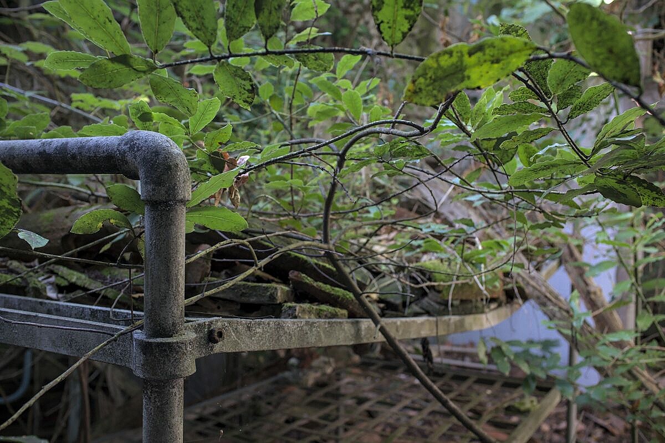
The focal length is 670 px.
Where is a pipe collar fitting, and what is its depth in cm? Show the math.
Location: (163, 356)
Opposite edges: (133, 358), (193, 355)
Size in pixels = √((193 - 133)² + (358 - 355)²) = 60 px
Real size ≈ 5.1 cm
Depth = focal length × real size / size in pixels = 670 × 5.1 / 60 = 56.9 cm
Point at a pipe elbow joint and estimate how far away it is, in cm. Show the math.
Location: (157, 166)
Opposite edges: (128, 132), (185, 200)
Size in pixels = √((185 - 128)² + (200 - 132)²) = 89 px
Real size ≈ 7.5 cm
Depth = focal length × real size / size in pixels = 670 × 7.5 / 89 = 56.5 cm
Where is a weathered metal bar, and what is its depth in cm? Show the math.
Location: (328, 331)
Opposite edges: (195, 339), (517, 307)
Size in pixels = √((517 - 195)² + (339 - 307)²) = 324 px
Real size ≈ 41.4 cm
Depth = focal length × real size / size in pixels = 670 × 41.4 / 324 = 85.6 cm
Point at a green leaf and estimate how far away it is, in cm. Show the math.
Location: (466, 69)
Opposite edges: (404, 91), (532, 43)
Size in pixels = √((532 - 404)² + (91 - 43)²) = 137 px
Real size ≈ 9.6 cm
Depth = focal length × real size / size in pixels = 670 × 9.6 / 137 = 46.9 cm
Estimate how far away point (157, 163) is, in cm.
56.1
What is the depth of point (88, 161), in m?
0.598
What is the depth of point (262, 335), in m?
0.751
